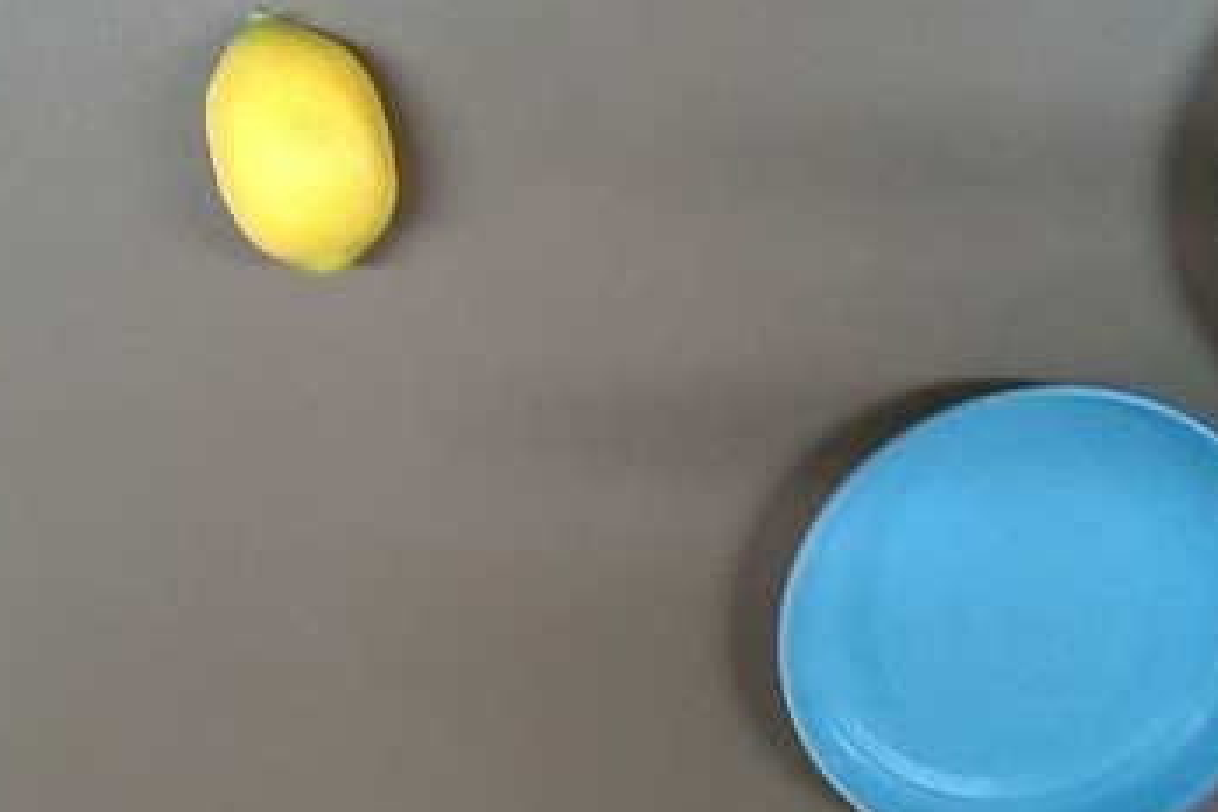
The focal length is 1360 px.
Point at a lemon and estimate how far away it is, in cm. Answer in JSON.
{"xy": [299, 120], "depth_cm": 45.0}
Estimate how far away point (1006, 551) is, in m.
0.531
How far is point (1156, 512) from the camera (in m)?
0.521
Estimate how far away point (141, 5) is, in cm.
49.8
